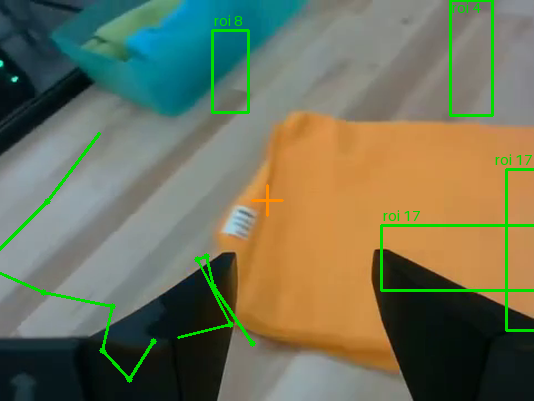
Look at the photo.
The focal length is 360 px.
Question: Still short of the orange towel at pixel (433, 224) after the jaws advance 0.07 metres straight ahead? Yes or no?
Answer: yes

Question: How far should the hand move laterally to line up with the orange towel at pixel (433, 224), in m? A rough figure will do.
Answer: right: 0.08 metres

